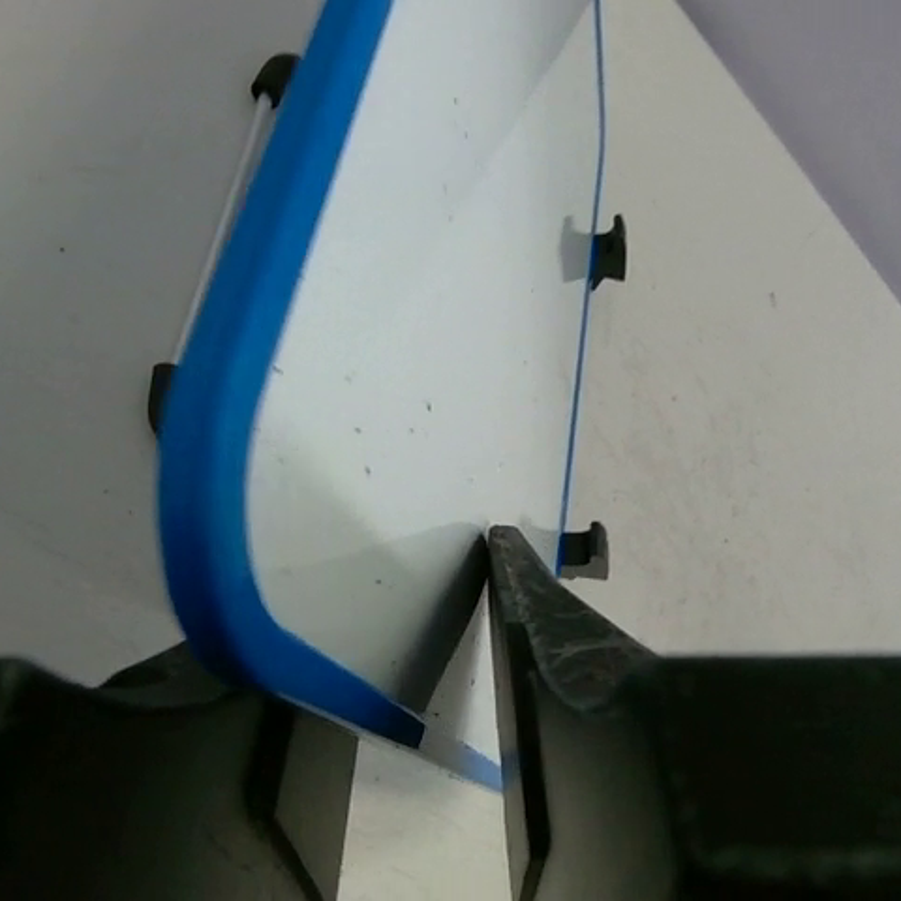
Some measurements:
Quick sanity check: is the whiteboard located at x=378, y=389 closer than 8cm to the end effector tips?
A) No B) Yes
B
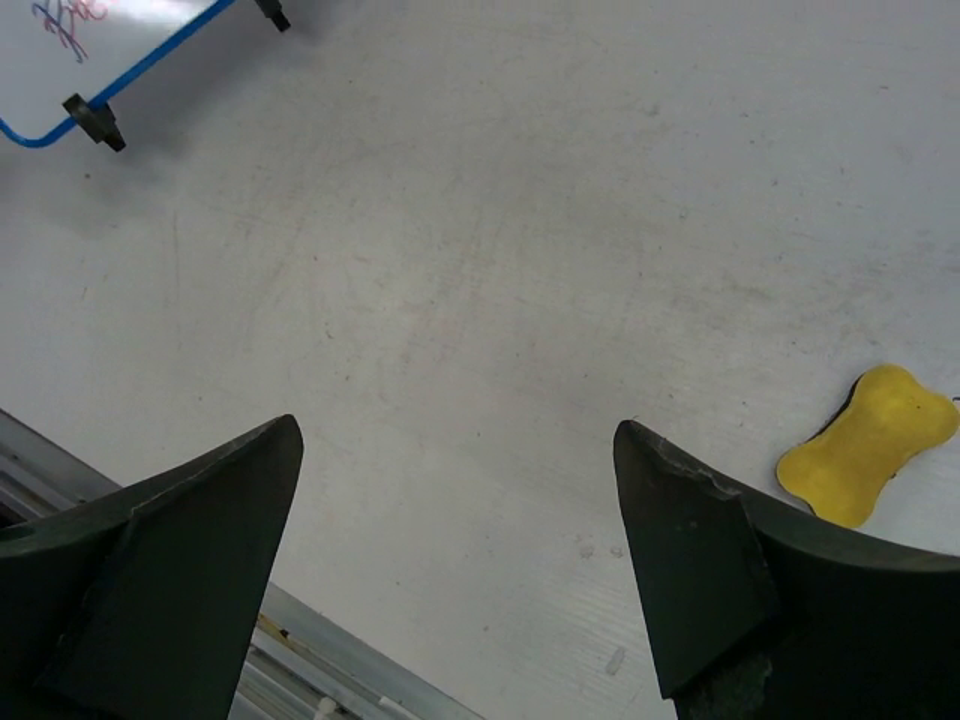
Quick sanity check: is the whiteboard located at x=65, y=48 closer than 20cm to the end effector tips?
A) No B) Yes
A
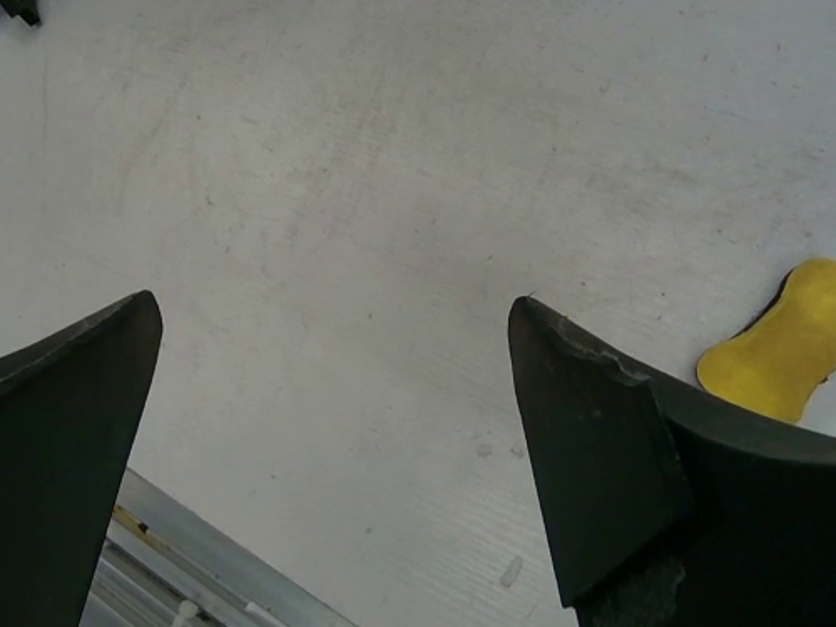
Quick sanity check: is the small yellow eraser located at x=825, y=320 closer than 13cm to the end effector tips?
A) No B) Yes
A
